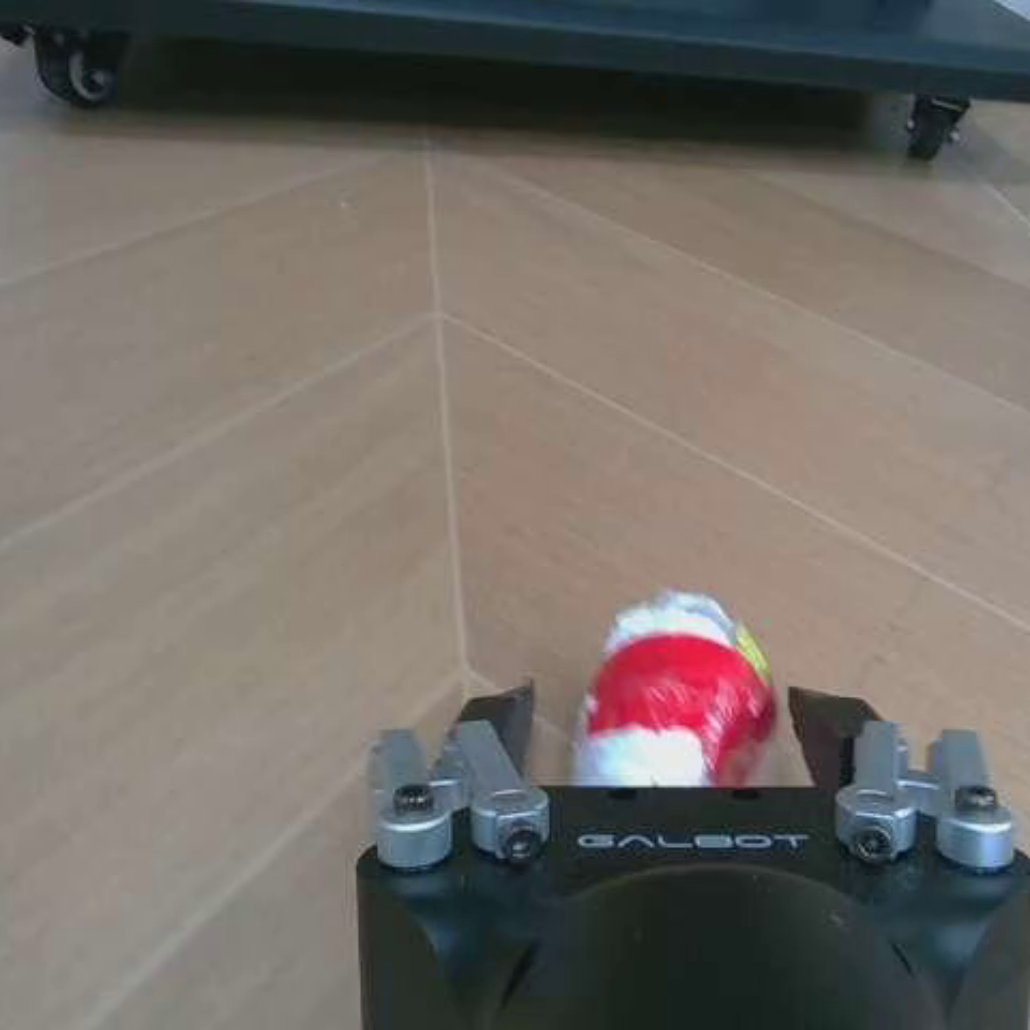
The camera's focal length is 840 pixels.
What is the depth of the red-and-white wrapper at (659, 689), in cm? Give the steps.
Real size ≈ 4.6 cm
Edges: (589, 689), (773, 689)
Apparent size = 773 - 589 = 184 px
Distance = focal length · real size / apparent size = 840 · 4.6 / 184 = 21.0 cm
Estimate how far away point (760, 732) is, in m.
0.206
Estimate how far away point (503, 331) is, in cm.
37.8
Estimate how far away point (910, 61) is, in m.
0.518
